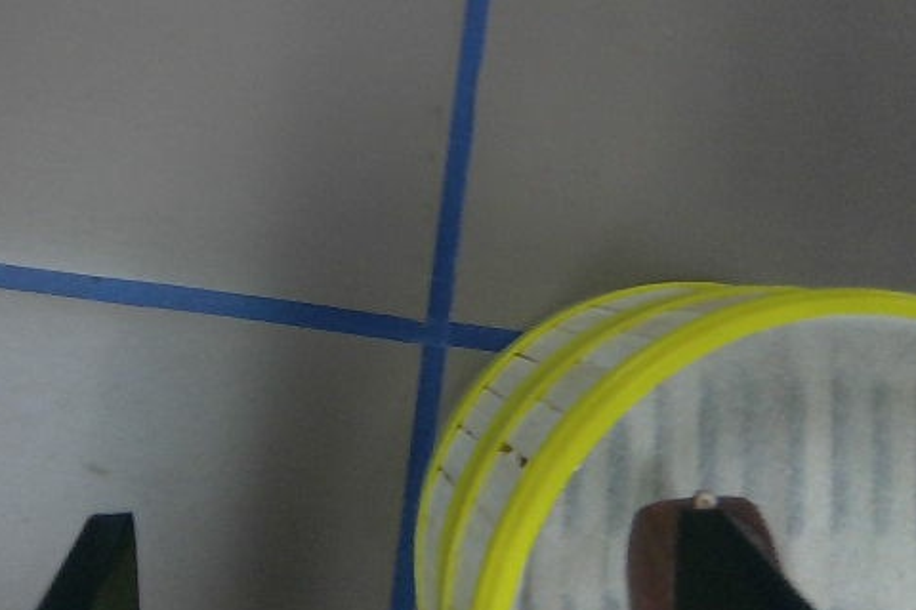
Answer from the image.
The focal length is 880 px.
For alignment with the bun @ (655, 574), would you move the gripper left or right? right
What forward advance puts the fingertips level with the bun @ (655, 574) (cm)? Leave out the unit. 8.3
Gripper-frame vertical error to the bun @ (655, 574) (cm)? 5.4 down
